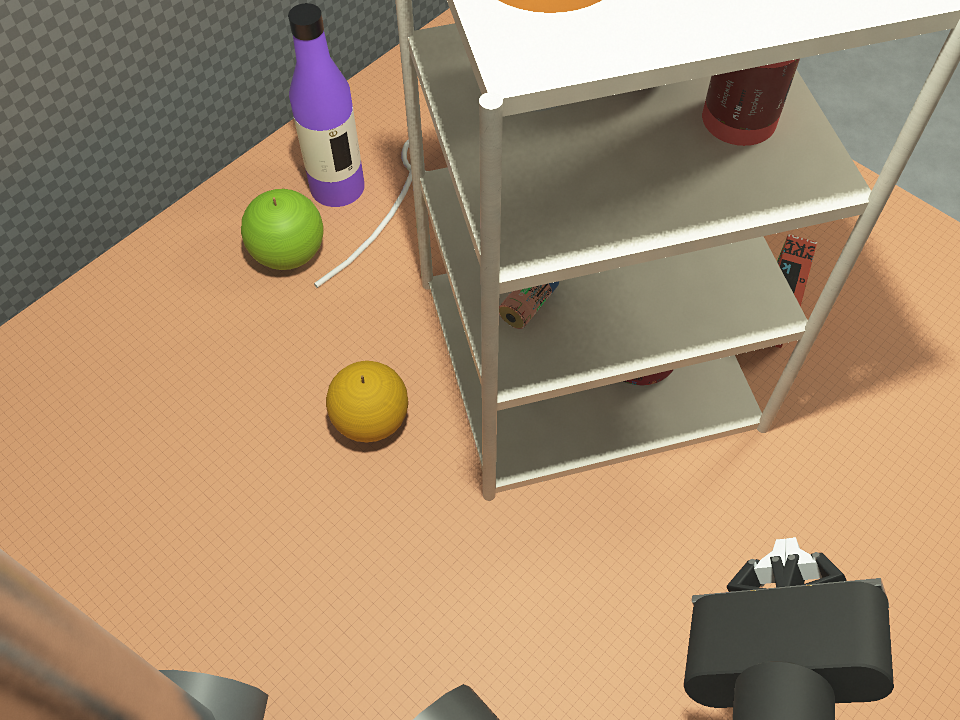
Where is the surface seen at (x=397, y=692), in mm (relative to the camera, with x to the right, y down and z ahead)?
(-67, 271, 815)

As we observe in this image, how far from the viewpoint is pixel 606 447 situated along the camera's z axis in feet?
3.006

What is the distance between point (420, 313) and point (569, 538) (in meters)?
0.278

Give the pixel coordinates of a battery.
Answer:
(525, 304)

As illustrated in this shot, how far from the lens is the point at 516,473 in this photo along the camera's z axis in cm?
90.3

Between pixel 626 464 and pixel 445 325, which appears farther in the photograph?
pixel 445 325

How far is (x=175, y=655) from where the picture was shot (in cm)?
83.2

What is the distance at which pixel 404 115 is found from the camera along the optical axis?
3.791 ft

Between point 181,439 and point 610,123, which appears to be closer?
point 610,123

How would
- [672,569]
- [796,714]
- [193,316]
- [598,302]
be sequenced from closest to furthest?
1. [796,714]
2. [598,302]
3. [672,569]
4. [193,316]

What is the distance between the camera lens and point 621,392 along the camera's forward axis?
947mm

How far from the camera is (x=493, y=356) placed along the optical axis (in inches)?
27.28

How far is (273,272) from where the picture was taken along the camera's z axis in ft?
3.407

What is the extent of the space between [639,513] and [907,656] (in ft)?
0.809

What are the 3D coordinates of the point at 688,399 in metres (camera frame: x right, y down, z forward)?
(0.196, 0.037, 0.942)

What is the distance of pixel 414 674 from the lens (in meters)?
0.822

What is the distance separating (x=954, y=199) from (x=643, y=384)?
4.930 ft

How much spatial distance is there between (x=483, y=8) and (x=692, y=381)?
0.509 meters
